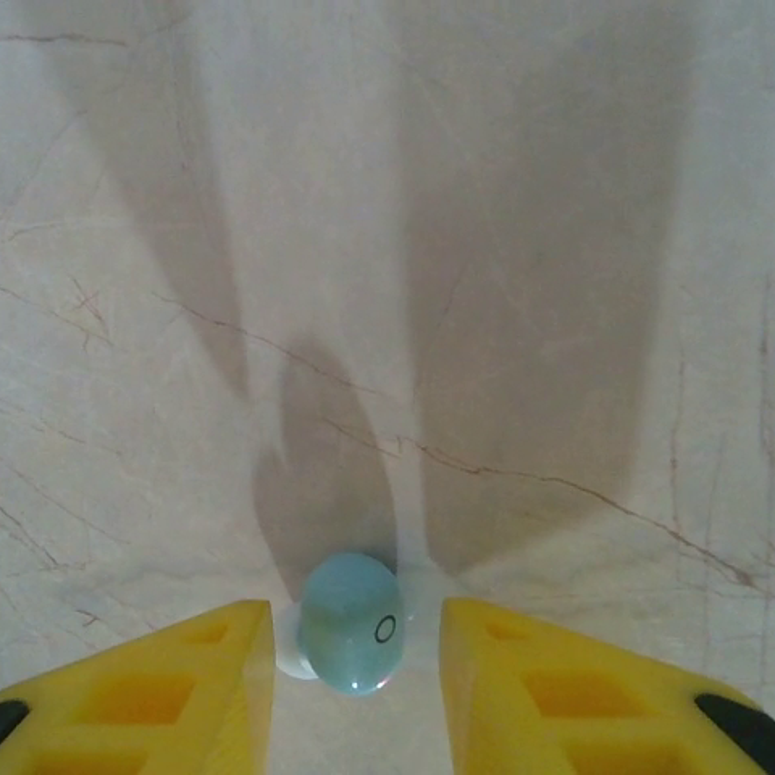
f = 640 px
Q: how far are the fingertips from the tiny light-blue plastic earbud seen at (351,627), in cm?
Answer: 0.3 cm
